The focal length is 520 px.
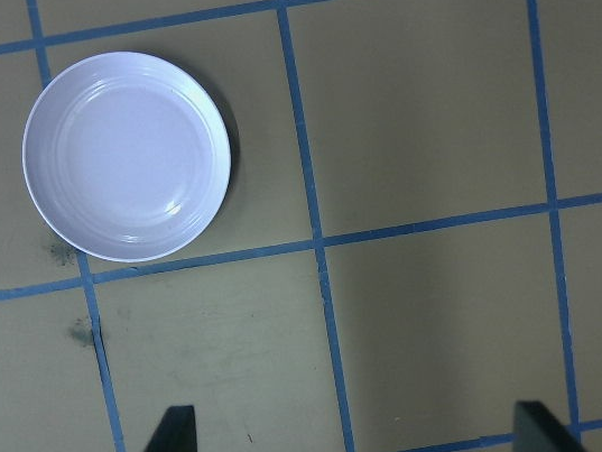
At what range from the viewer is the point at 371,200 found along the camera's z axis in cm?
51.9

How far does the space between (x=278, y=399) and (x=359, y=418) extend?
87 millimetres

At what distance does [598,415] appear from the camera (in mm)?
536

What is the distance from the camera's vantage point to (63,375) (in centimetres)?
54.4

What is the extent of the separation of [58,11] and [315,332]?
0.405 meters

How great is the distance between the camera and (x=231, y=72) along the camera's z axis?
20.04 inches

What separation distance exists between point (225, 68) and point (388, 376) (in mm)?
352

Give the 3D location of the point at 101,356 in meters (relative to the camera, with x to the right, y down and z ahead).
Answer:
(-0.206, 0.134, 0.541)

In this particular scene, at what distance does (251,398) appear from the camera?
1.778 ft

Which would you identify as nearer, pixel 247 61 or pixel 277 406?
pixel 247 61

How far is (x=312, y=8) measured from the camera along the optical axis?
1.644 feet

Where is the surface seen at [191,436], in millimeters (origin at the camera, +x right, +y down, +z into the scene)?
(-29, 57, 140)

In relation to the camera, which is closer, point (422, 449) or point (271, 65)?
point (271, 65)

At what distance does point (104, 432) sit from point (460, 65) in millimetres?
522

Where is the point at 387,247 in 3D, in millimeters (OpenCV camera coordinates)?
(87, 22, 523)

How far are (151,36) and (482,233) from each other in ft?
1.250

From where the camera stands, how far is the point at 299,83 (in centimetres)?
50.9

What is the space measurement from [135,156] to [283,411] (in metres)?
0.301

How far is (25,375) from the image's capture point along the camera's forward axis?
1.786 ft

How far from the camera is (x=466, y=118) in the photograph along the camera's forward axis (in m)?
0.508

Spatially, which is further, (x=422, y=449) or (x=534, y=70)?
(x=422, y=449)
